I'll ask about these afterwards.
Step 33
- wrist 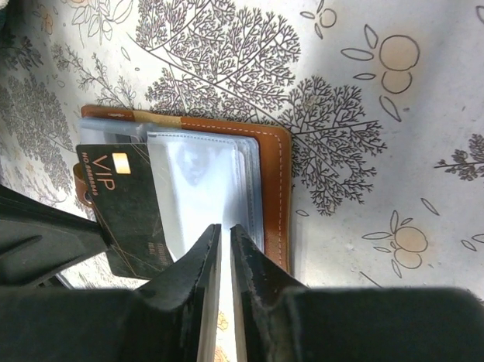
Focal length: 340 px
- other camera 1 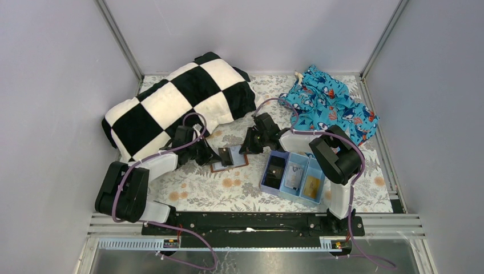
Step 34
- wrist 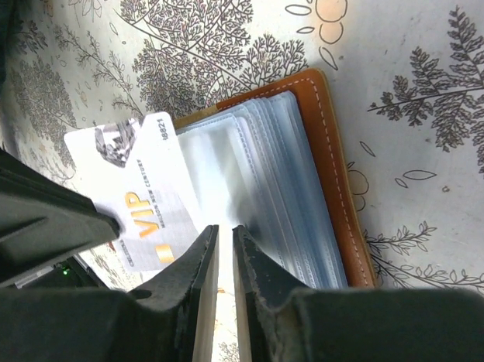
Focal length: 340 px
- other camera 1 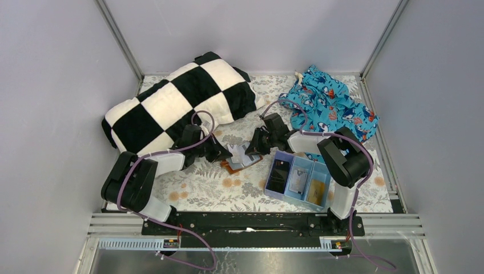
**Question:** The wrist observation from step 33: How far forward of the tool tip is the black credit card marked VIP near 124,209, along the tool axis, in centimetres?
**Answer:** 2.8 cm

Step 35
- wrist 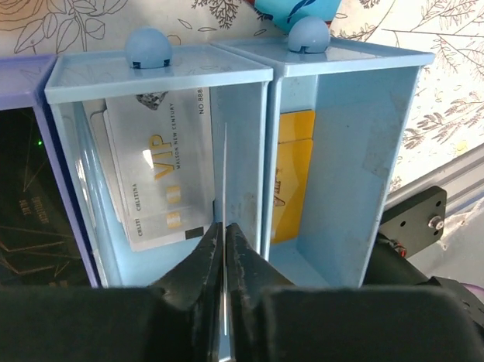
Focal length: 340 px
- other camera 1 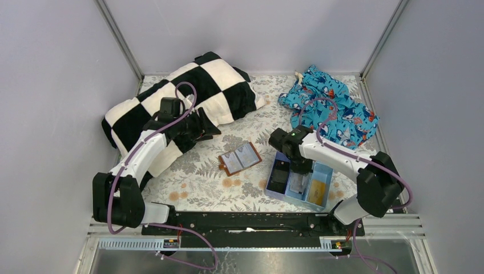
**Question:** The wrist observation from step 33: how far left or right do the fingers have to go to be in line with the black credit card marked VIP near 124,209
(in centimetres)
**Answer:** Left 5.6 cm

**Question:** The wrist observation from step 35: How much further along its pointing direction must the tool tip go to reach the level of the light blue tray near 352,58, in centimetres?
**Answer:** 4.0 cm

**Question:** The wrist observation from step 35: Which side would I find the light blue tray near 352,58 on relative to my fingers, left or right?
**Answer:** Right

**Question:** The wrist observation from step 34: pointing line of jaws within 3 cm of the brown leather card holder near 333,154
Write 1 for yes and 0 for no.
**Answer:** 0

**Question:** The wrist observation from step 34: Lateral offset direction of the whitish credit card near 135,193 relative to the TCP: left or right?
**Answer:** Left

